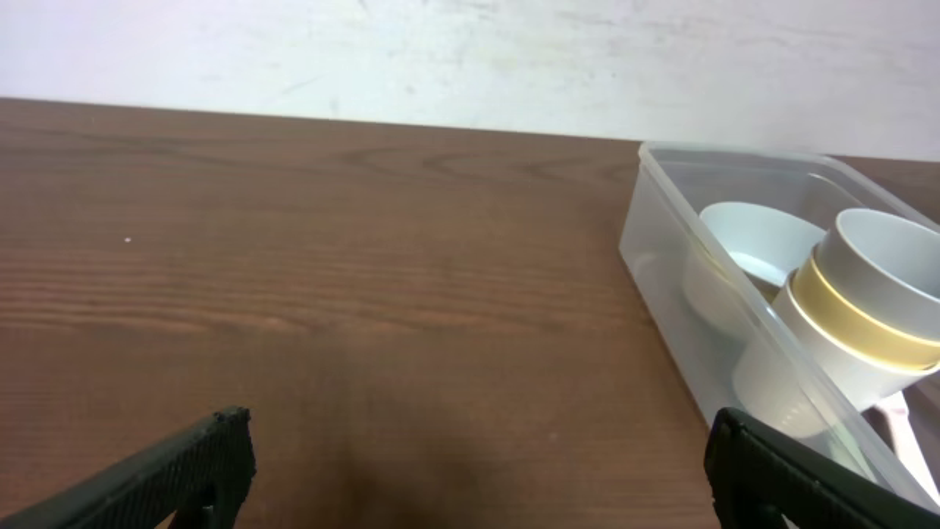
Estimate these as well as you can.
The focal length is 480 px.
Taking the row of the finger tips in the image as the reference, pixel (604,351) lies above it.
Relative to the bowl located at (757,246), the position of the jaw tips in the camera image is lower.
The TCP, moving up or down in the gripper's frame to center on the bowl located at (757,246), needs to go 8.6 cm down.
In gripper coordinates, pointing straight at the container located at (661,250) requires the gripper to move down.
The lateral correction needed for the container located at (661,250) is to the right.
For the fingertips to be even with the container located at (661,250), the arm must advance 24.4 cm.
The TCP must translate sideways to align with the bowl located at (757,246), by 23.8 cm to the right.
